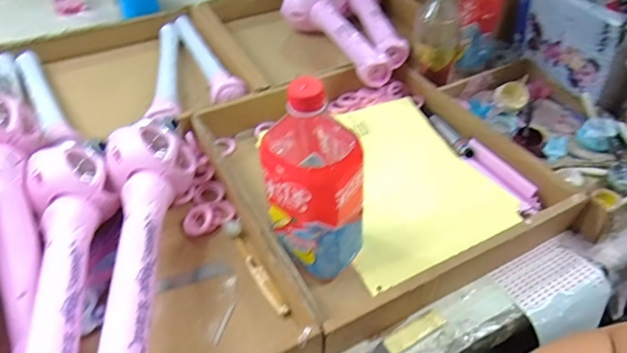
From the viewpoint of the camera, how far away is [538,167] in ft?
1.847

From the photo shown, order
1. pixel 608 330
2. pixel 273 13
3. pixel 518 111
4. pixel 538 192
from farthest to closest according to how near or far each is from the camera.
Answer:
pixel 273 13 > pixel 518 111 > pixel 538 192 > pixel 608 330

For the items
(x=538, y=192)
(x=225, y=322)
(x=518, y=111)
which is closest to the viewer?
(x=225, y=322)

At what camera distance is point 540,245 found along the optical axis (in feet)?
1.738

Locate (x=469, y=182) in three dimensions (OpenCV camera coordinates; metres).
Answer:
(0.205, 0.008, 0.595)

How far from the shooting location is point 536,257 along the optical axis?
1.706ft

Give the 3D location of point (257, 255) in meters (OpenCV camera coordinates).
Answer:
(-0.062, 0.088, 0.506)

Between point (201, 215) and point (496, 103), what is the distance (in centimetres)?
47.0

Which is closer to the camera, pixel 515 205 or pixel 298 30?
pixel 515 205

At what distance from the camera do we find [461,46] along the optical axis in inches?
27.55

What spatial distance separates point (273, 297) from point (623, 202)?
1.327ft

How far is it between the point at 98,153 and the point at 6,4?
0.746m

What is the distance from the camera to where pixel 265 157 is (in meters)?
0.411

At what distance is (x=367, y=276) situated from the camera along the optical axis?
496 millimetres

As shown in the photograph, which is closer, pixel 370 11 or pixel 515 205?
pixel 515 205

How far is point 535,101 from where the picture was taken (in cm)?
74.9

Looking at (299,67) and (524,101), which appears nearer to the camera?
(524,101)

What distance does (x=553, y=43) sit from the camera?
0.681 m

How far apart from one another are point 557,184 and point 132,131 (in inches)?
19.85

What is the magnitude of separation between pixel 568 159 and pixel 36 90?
79.1cm

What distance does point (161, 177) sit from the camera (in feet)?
1.645

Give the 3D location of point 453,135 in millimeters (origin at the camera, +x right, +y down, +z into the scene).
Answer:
(198, -58, 644)

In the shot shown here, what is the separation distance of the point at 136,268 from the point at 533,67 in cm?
65.9
